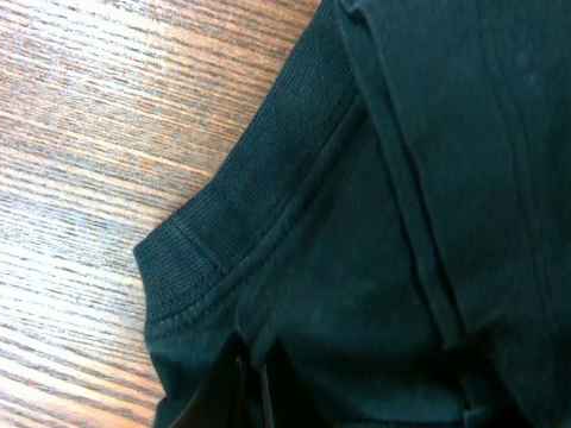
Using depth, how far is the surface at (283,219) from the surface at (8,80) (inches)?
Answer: 3.0in
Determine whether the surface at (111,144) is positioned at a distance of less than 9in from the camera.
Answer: yes
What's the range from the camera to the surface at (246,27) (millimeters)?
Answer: 91mm
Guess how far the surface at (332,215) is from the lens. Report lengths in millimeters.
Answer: 93mm
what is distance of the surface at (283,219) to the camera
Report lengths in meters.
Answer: 0.092m
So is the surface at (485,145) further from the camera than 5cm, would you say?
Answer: yes
